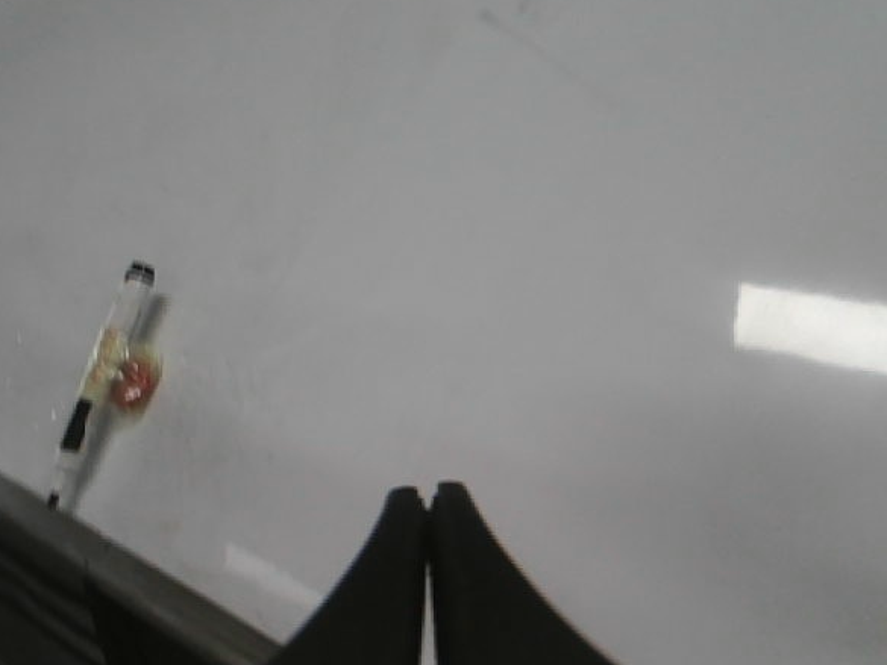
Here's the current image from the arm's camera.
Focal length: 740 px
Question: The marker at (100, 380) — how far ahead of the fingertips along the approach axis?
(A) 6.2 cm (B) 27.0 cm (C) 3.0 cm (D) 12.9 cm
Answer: (B)

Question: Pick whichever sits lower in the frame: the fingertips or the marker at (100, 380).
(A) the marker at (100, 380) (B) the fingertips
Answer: (B)

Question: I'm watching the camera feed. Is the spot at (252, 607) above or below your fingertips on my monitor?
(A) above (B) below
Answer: (B)

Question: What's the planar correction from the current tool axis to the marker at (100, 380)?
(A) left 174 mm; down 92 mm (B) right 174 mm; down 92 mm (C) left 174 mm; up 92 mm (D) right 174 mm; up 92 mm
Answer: (A)

